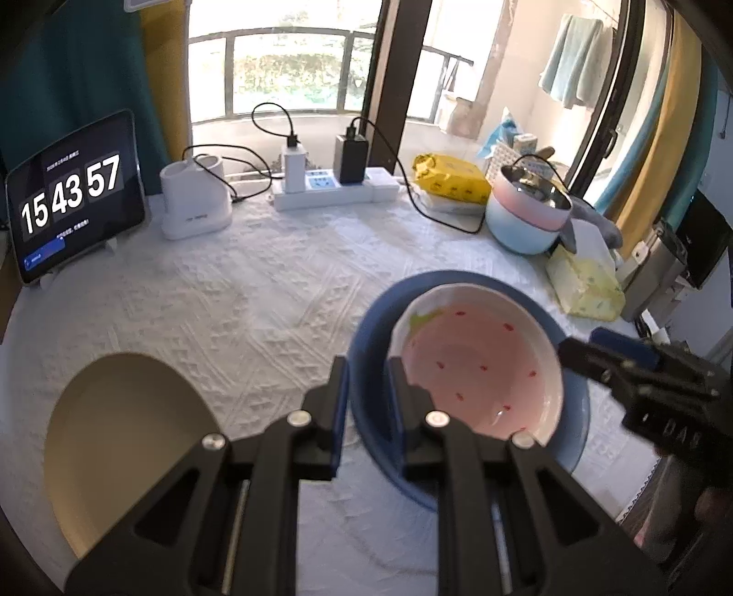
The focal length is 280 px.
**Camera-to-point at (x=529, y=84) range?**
The point at (x=529, y=84) has a depth from the camera of 152.4 cm.

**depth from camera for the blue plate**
The blue plate appears at a camera distance of 15.3 cm.

